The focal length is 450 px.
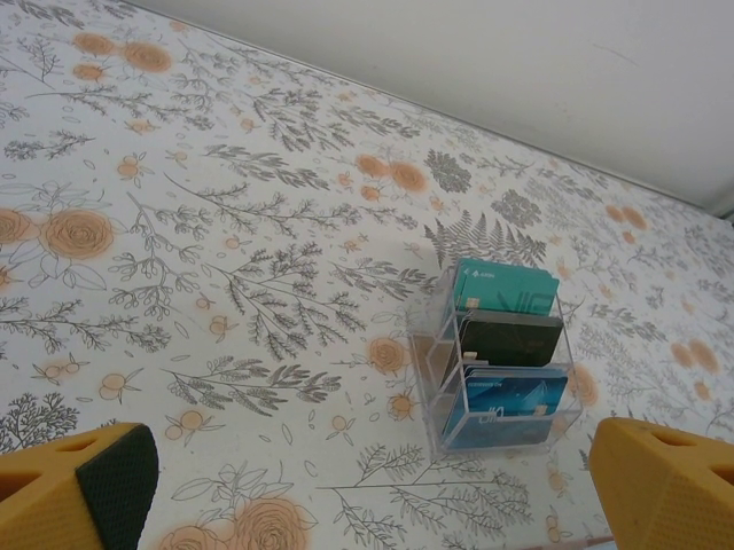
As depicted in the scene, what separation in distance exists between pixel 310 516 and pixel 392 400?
0.093 metres

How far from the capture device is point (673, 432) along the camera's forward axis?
82 millimetres

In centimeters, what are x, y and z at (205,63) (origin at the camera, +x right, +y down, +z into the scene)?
(-15.0, -20.3, 42.9)

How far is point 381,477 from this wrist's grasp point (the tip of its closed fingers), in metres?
0.211

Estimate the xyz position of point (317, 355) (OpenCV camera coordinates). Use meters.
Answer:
(-0.031, 0.055, 0.311)

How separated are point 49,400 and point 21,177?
0.512ft

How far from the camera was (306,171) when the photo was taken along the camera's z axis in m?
0.404

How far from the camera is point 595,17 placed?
0.526m

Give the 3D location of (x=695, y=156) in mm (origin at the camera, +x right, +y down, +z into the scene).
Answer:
(532, -190, 714)

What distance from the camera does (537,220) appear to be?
1.674 ft

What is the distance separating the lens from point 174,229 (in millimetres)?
319

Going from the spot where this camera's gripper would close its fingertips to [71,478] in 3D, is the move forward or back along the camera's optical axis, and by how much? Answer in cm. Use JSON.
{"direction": "back", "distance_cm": 2.3}

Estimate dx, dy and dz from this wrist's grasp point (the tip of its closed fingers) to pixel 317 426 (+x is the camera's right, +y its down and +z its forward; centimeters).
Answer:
(-3.0, 6.1, 19.1)

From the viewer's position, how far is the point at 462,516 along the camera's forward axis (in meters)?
0.290

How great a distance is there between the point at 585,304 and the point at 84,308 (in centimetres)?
44.3

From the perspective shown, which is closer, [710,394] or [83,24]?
[83,24]

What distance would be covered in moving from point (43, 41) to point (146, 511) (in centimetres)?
42.0

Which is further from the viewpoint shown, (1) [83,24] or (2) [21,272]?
(1) [83,24]

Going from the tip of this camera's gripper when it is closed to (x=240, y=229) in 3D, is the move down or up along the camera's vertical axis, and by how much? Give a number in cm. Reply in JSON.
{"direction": "up", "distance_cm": 6.9}

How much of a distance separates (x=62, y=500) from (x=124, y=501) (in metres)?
0.018

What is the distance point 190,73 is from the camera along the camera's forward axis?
413 millimetres

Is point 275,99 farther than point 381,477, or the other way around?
point 275,99

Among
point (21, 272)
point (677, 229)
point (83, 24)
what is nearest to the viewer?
point (21, 272)

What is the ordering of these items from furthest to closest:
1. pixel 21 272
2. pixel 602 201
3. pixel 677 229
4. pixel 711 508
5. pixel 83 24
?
pixel 677 229
pixel 602 201
pixel 83 24
pixel 21 272
pixel 711 508

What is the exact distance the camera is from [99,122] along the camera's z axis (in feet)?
1.126

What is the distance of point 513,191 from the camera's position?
52.3cm

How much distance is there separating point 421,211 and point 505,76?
27.7 cm
